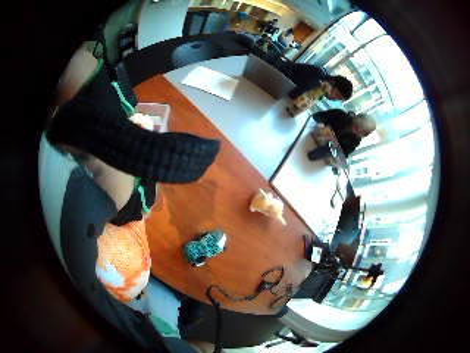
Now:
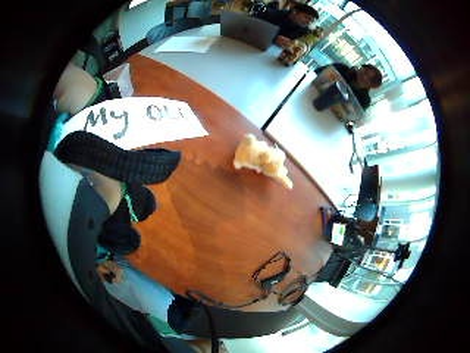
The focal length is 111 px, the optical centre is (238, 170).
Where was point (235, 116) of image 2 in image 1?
[252, 169]
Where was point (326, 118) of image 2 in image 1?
[317, 166]
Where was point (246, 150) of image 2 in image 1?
[259, 201]
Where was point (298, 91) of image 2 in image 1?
[299, 144]
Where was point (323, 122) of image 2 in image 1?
[314, 170]
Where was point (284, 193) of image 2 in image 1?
[279, 226]
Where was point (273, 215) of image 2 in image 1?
[271, 241]
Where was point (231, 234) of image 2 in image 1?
[242, 254]
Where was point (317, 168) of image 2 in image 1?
[304, 207]
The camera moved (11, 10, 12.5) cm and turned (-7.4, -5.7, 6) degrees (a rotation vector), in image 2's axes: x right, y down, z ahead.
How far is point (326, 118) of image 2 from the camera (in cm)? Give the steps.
In image 1: (317, 166)
Lens distortion: too large to triangulate
Estimated depth ≈ 42.8 cm
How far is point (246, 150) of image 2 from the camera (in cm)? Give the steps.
In image 1: (259, 201)
Lens distortion: small
Without the rotation = (259, 201) rotated by (7.4, 5.7, -6) degrees = (272, 184)
Disparity in y = 184 - 150 = 34 px
Pixels from centre = 184 - 170 = 14 px
Depth = (focal length × move down - pixels from centre × move ahead) / disparity = (111 × 10 - 14 × 12.5) / 34 = (1110 - 175) / 34 = 935 / 34 = 27.5 cm
